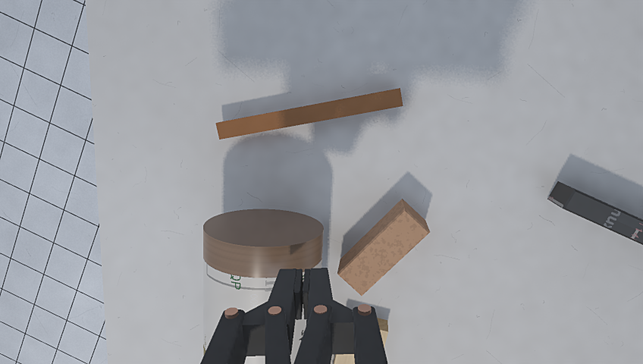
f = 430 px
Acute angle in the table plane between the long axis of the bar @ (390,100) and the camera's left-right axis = 11 degrees
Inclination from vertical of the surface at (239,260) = 82 degrees
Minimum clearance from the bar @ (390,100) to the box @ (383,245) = 51 mm
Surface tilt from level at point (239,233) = 90 degrees
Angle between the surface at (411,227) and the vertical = 90 degrees
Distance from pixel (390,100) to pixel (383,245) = 75 mm
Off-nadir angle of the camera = 14 degrees
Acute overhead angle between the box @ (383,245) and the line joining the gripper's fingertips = 45 degrees
